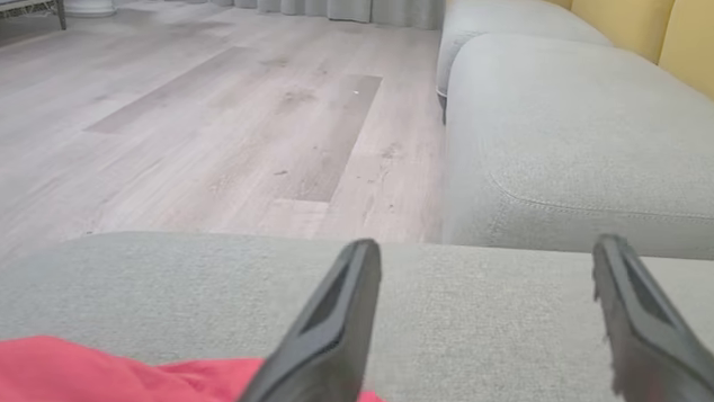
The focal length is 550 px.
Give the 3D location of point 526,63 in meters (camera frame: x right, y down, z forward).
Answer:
(0.361, -0.298, 1.141)

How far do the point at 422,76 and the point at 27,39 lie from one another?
168.0 cm

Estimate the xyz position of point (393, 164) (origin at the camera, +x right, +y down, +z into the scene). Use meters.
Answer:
(0.106, -0.101, 1.566)

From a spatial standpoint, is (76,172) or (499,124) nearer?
(499,124)

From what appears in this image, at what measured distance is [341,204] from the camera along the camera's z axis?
1337 millimetres

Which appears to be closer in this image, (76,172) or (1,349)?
(1,349)

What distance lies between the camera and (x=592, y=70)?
110.7cm

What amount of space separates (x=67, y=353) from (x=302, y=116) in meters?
1.656

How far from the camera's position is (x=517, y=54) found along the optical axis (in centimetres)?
123.2

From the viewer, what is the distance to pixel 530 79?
39.96 inches

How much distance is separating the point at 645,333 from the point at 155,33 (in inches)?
124.23

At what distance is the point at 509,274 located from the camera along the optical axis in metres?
0.414

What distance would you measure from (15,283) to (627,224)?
22.64 inches

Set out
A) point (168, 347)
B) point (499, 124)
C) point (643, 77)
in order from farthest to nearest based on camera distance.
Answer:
point (643, 77), point (499, 124), point (168, 347)

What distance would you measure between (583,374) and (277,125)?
159.8 cm

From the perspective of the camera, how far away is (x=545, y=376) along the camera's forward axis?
29.9cm

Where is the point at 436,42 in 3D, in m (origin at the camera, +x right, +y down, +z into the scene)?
(0.473, -0.949, 3.273)

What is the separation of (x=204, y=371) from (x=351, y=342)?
9.62 inches

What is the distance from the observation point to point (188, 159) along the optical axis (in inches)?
60.70

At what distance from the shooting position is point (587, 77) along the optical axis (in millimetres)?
1043

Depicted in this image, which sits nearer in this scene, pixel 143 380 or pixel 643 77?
pixel 143 380

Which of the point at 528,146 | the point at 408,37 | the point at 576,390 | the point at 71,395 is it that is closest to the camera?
the point at 71,395

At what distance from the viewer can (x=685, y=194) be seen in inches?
24.17
